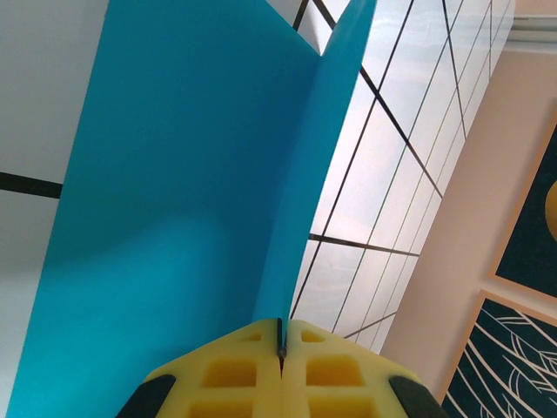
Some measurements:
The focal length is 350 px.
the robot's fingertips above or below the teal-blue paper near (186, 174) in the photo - Below
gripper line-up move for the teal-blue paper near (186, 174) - Left: 0.03 m, then up: 0.03 m
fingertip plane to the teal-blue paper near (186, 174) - 0.04 m
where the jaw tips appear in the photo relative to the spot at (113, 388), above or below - Above
